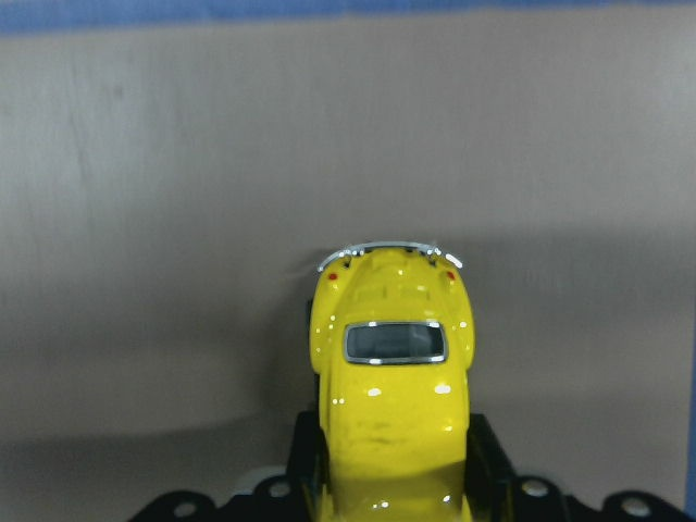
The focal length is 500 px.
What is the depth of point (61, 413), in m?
0.165
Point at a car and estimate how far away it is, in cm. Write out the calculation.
Position in the image: (389, 315)
Edges: (319, 381), (467, 381)
Apparent size = 467 - 319 = 148 px
Physical size: about 4.0 cm
Depth = focal length * physical size / apparent size = 500 * 4.0 / 148 = 13.5 cm
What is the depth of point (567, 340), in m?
0.161
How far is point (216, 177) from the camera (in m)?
0.152
